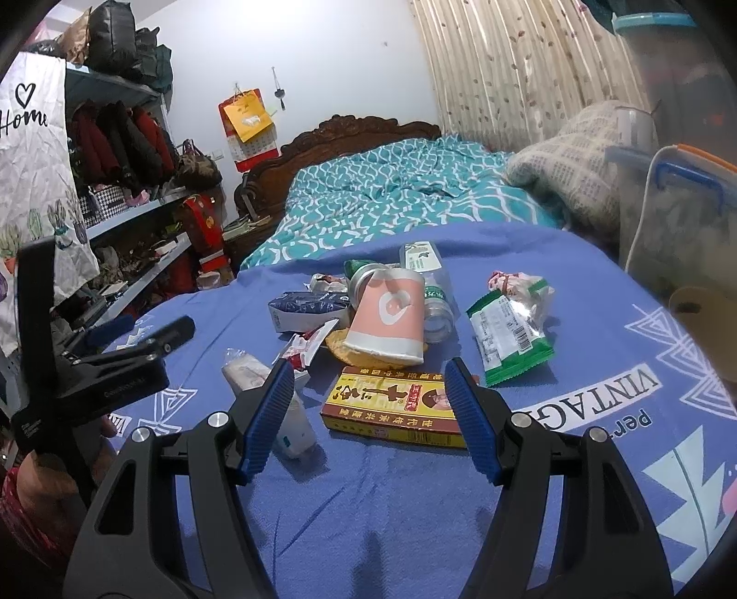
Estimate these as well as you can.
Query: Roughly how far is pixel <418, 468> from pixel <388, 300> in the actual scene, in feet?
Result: 0.5
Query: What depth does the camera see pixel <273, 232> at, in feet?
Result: 6.1
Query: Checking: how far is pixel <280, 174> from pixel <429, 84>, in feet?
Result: 5.0
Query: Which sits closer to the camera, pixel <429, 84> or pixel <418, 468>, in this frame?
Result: pixel <418, 468>
